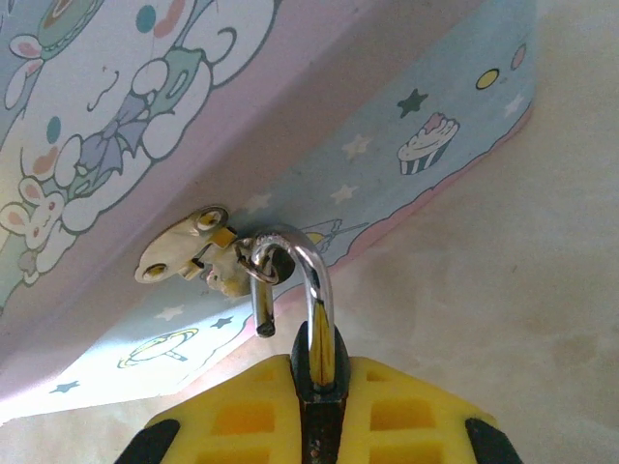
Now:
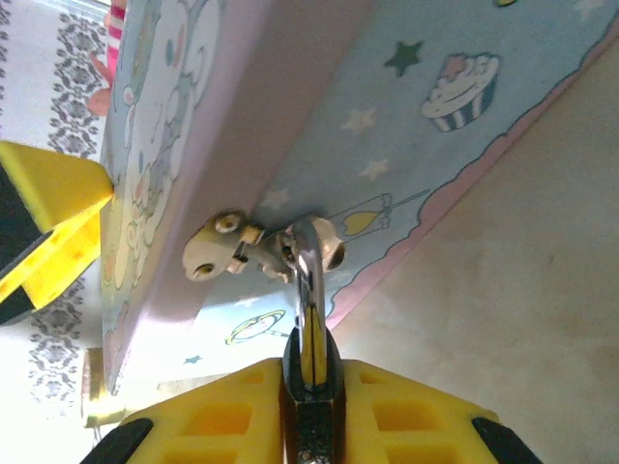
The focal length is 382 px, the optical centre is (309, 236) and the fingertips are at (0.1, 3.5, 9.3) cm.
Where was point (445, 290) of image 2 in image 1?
[404, 300]
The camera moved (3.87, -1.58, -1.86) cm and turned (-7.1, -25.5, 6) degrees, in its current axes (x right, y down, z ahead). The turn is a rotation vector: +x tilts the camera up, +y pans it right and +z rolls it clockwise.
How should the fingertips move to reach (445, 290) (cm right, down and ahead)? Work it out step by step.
Same point in image 1: (404, 300)
Lens distortion: small
Without the rotation = (404, 300) rotated by (7.1, 25.5, -6) degrees = (626, 238)
Parallax in x = 626 - 445 = 181 px
Pixels from centre = 626 - 309 = 317 px
Depth = (focal length * move right - pixels from centre * move ahead) / parallax = (382 * 3.87 - 317 * (-1.86)) / 181 = (1478.34 - (-589.62)) / 181 = 2067.96 / 181 = 11.4 cm
Right of the camera = (x - centre x) * depth / focal length = (445 - 309) * 11.4 / 382 = 4.1 cm
Down from the camera = (y - centre y) * depth / focal length = (290 - 236) * 11.4 / 382 = 1.6 cm
From the fingertips = (right, down, depth) - fingertips = (4.1, 1.6, 11.4) - (0.1, 3.5, 9.3) = (4.0, -1.9, 2.1) cm
Between the fingers? no
